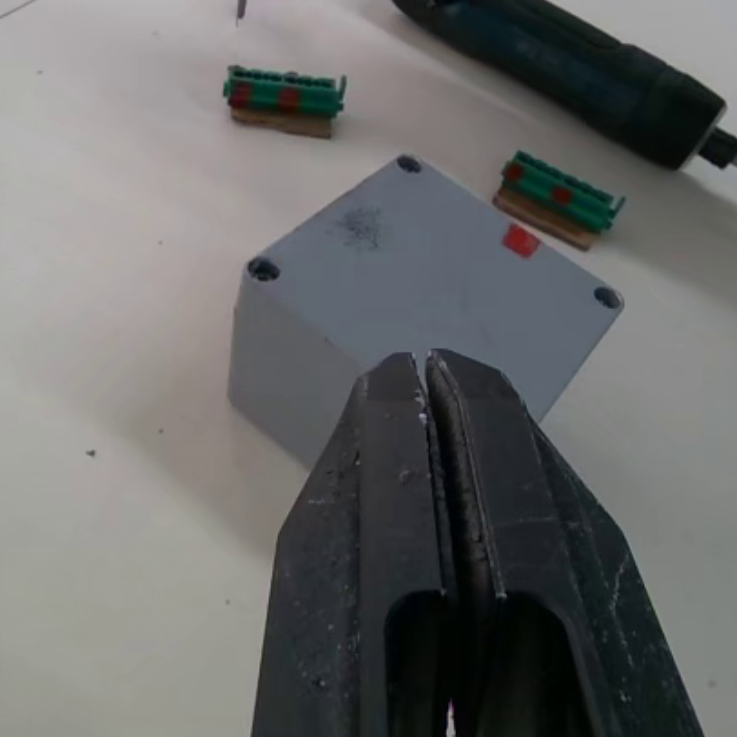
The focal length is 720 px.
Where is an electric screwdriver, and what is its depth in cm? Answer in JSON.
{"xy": [572, 68], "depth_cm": 33.1}
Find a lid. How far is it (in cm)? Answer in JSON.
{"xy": [431, 256], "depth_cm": 19.0}
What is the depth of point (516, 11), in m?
0.34
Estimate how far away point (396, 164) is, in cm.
21.0
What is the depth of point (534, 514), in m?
0.06
